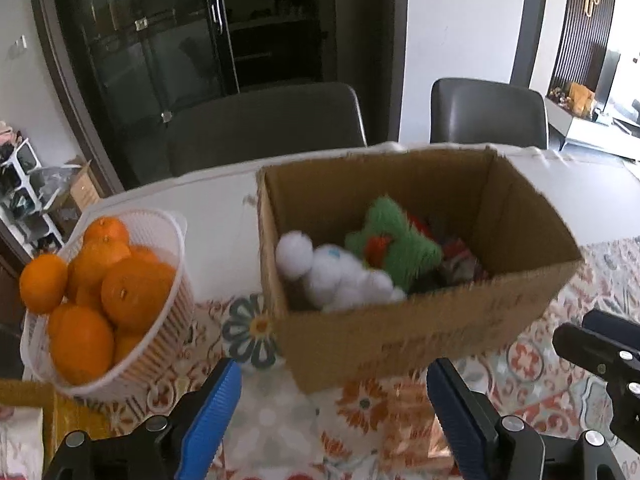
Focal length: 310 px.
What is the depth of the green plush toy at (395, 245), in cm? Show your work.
True span ~ 7.4 cm
Edge pixels: (364, 220), (430, 272)
Span in pixels = sqrt((430 - 364)**2 + (272 - 220)**2) = 84 px
Depth = focal length * true span / span in pixels = 310 * 7.4 / 84 = 27.3 cm
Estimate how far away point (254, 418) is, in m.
0.266
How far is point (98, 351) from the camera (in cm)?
20.8
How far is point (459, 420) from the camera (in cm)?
8.1
